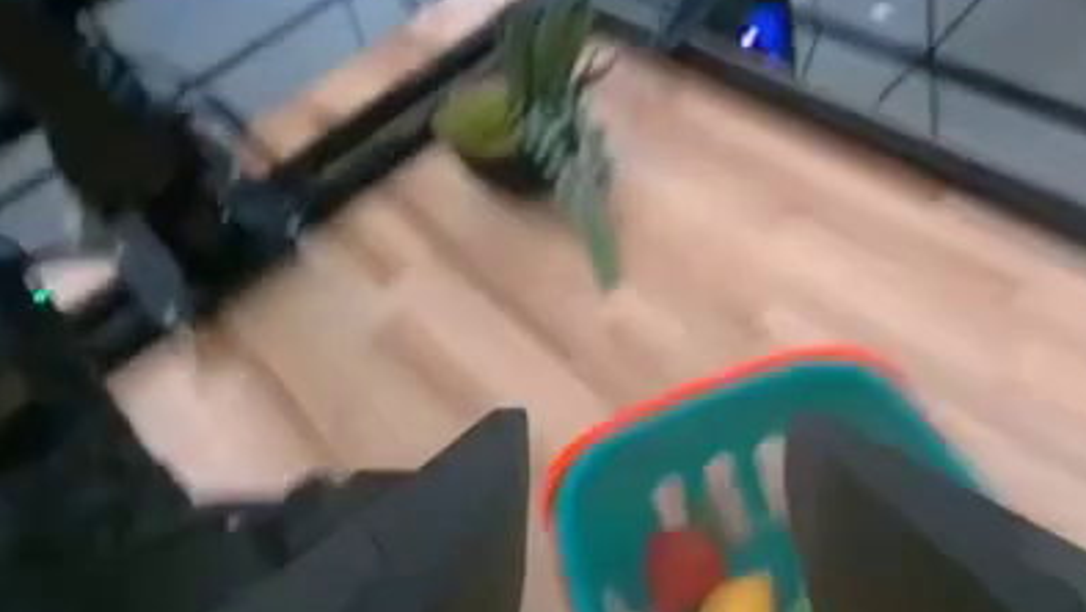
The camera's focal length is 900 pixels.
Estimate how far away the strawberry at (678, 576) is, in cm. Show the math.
Actual size ≈ 3.5 cm
Endpoints: (649, 576), (723, 576)
Size in pixels = 723 - 649 = 74 px
Depth = focal length * actual size / size in pixels = 900 * 3.5 / 74 = 42.6 cm
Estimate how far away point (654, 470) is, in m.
0.418
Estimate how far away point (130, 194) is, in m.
0.596
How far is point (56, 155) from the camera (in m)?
0.547
